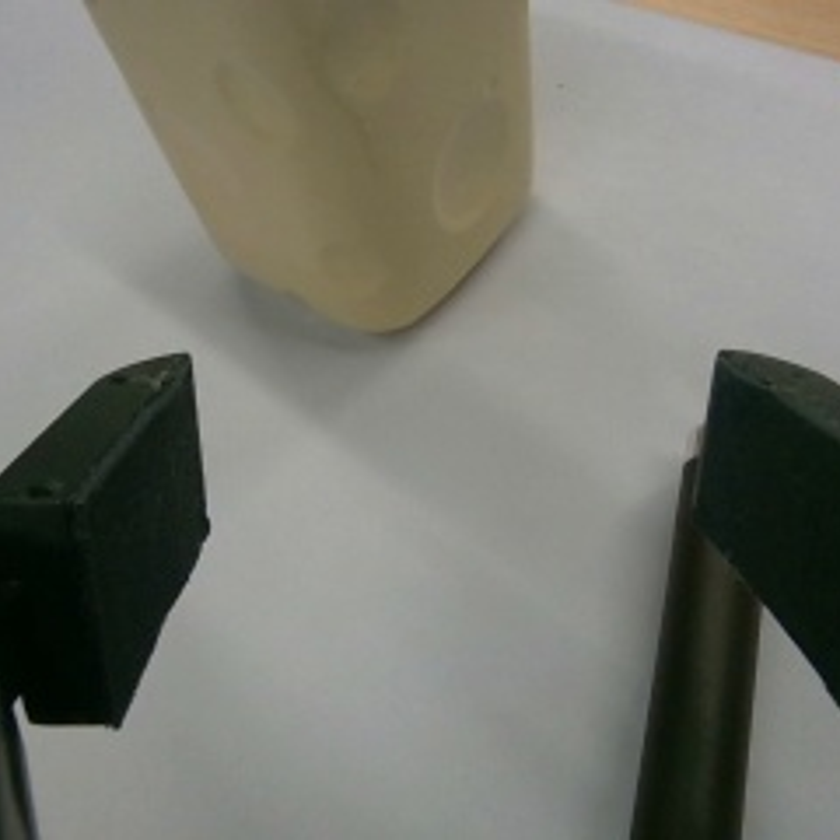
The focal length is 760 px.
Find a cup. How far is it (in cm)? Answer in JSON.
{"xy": [348, 148], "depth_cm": 16.2}
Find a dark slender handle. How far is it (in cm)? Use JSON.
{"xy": [698, 701], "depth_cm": 14.5}
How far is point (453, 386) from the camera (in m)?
0.211
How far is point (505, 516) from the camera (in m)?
0.188
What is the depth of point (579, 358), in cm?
20.9
